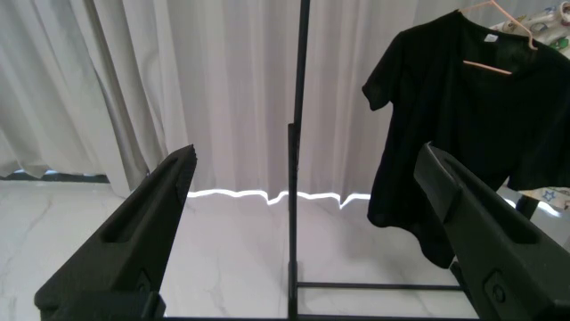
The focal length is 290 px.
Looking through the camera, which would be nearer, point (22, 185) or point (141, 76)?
point (141, 76)

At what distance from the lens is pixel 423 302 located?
3.687ft

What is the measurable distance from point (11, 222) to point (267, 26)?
5.507 feet

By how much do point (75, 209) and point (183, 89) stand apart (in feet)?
3.08

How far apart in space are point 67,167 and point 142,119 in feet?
2.12

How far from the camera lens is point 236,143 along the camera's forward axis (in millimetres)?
1584

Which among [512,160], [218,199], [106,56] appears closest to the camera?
[512,160]

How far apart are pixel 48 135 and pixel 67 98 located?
1.047 ft

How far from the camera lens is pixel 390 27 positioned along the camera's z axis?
49.34 inches

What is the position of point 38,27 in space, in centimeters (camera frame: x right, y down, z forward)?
(-115.1, -63.5, 133.0)

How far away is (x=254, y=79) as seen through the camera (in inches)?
55.03

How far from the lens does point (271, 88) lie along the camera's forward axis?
4.653 feet

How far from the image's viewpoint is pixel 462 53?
0.67 metres

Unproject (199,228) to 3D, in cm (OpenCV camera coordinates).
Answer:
(-43.1, 34.1, 147.8)

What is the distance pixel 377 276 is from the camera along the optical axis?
1.23 m

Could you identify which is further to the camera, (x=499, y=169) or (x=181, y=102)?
(x=181, y=102)

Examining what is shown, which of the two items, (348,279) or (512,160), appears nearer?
(512,160)

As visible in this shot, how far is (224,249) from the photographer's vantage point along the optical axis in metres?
1.36

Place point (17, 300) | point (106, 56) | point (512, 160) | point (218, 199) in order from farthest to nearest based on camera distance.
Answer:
point (218, 199), point (106, 56), point (17, 300), point (512, 160)

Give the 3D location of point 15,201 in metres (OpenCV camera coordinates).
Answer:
(-1.576, 0.231, 1.666)

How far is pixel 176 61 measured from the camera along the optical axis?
4.433 ft

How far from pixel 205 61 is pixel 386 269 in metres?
1.27

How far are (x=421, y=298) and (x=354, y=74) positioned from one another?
3.313 feet
